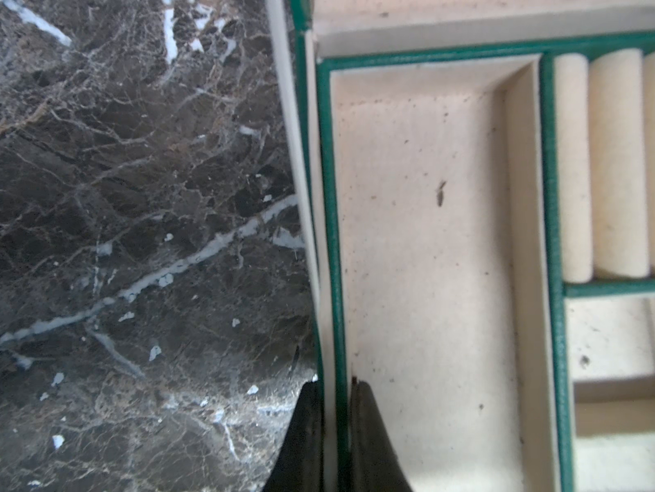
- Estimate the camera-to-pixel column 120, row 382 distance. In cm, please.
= 15.1
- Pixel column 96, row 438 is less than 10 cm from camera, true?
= No
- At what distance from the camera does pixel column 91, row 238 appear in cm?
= 14.9
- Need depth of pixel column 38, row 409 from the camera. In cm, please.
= 15.5
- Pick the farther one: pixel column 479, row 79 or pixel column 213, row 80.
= pixel column 213, row 80
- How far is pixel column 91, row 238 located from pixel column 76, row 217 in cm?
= 1.3
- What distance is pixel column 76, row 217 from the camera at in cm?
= 14.9
